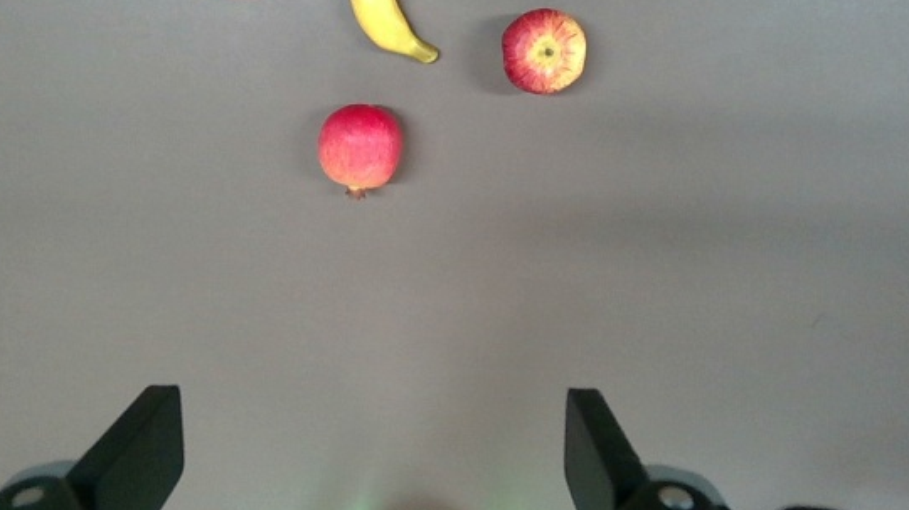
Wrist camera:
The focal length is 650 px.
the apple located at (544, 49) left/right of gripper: right
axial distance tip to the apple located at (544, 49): 15.6in
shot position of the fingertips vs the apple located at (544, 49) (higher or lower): lower
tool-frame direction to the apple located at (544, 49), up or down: up
